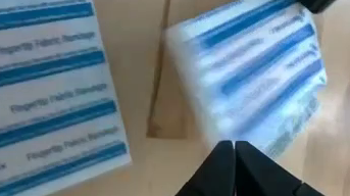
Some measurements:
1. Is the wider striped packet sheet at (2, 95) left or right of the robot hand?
Left.
